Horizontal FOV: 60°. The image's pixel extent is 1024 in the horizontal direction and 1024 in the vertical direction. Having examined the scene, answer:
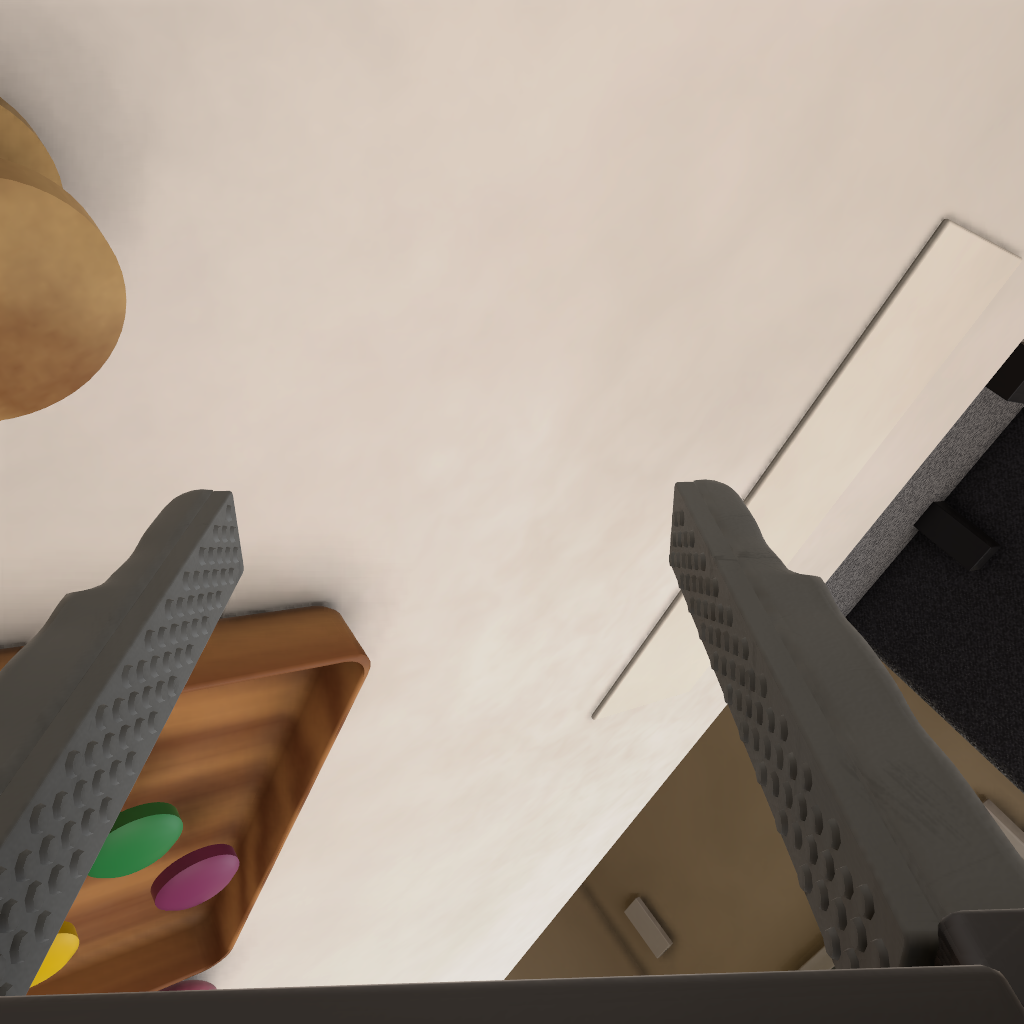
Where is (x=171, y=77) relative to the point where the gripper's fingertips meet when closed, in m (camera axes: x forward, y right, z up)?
(0.057, -0.075, 0.112)

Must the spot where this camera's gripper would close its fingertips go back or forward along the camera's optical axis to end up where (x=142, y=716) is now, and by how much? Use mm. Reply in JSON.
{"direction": "back", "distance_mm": 48}

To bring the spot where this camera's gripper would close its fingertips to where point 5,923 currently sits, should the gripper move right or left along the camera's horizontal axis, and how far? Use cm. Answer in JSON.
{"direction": "left", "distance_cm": 3.7}

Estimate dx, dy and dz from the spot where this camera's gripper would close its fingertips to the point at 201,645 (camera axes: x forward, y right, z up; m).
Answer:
(-0.024, -0.040, -0.019)

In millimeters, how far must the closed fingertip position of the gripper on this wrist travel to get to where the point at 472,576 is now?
296

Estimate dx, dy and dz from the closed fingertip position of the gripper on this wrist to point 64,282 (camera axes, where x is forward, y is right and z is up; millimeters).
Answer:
(17, -82, 50)

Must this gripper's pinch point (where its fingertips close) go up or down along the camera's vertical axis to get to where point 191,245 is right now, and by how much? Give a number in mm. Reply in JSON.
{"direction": "up", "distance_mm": 79}

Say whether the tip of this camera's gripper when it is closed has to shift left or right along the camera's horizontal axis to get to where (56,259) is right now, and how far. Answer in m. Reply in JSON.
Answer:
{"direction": "left", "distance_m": 0.082}

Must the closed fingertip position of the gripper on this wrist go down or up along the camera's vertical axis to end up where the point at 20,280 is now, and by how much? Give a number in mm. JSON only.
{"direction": "up", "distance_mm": 49}

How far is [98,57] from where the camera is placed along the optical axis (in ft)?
0.698

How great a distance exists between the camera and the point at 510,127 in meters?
0.293

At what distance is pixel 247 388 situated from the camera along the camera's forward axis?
30.1cm

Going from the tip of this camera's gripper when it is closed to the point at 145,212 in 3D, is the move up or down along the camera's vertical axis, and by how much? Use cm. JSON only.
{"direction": "up", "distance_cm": 8.4}

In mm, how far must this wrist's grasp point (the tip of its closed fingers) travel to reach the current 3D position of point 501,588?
321

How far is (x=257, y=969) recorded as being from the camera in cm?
64.6

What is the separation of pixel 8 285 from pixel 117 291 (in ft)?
0.071

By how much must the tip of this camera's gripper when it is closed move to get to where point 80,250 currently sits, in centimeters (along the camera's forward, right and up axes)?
(1.5, -7.8, 5.6)

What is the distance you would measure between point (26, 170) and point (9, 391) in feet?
0.152

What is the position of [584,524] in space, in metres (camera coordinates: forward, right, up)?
(0.493, 0.040, -0.007)
